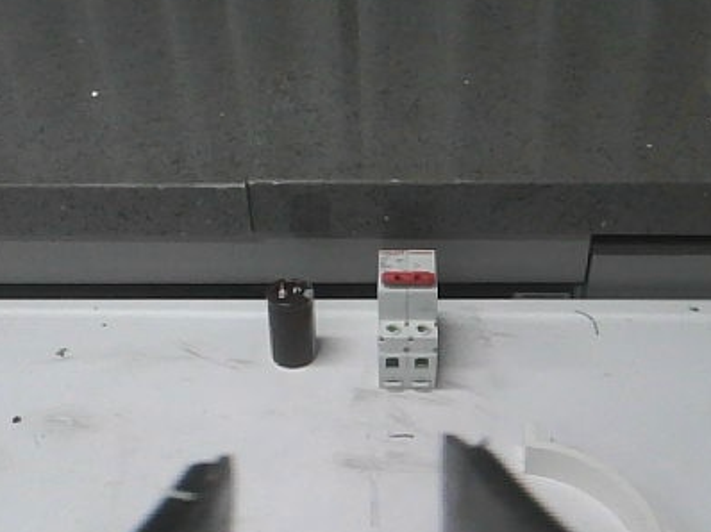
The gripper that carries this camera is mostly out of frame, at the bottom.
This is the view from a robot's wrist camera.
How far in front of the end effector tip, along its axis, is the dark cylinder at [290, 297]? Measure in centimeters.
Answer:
40.8 centimeters.
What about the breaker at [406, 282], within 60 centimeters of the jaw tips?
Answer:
Yes.
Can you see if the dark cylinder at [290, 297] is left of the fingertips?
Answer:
Yes.
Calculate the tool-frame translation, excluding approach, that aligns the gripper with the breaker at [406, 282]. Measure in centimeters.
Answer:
4.1 centimeters to the right, 11.1 centimeters down.
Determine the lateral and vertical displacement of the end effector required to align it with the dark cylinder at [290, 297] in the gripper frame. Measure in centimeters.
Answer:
2.9 centimeters to the left, 12.9 centimeters down.
